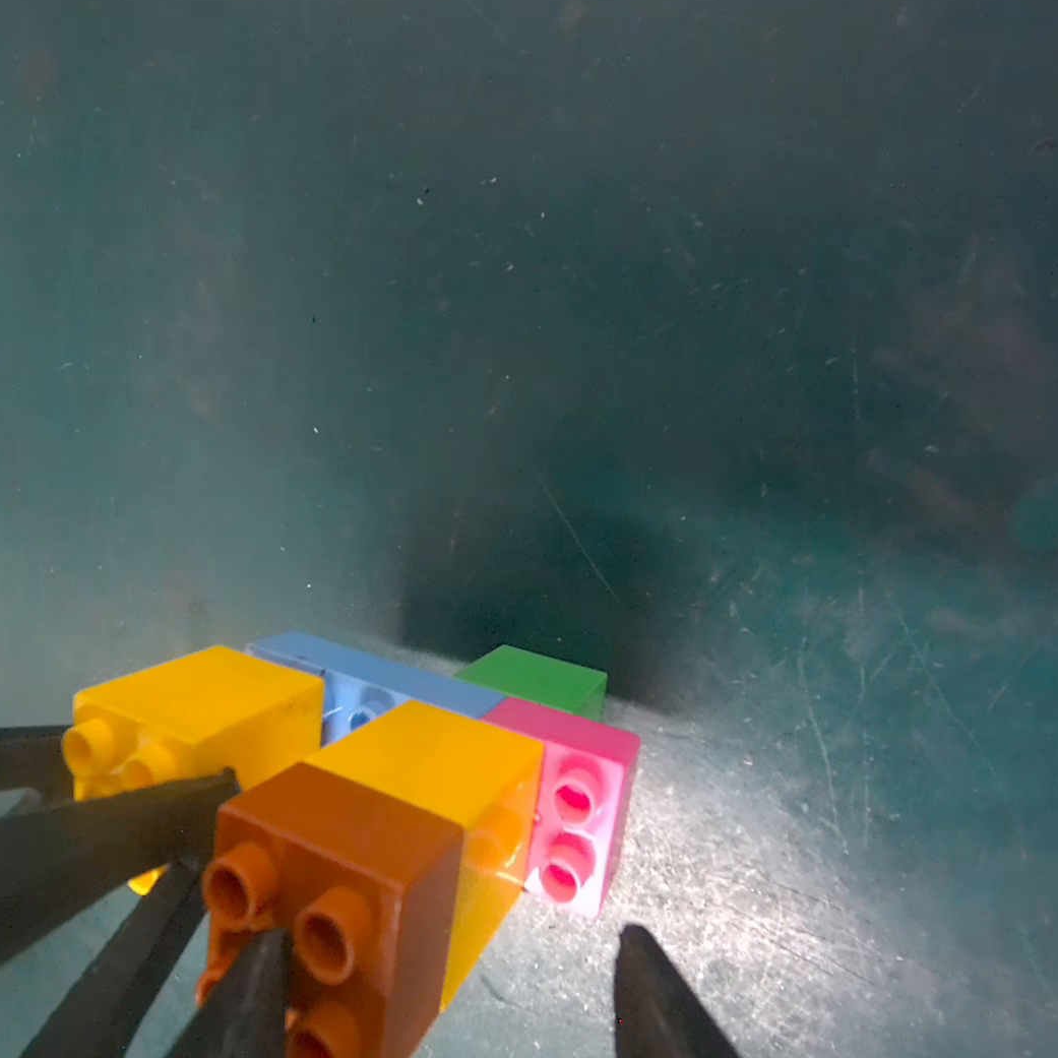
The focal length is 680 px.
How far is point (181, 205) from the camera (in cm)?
21.6
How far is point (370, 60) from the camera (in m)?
0.187
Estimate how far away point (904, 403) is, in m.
0.149
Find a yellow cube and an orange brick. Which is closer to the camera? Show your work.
Yellow cube: at (455, 765), depth: about 11.2 cm
Orange brick: at (333, 863), depth: about 8.6 cm
Compare the depths: 8.6 < 11.2
Answer: orange brick
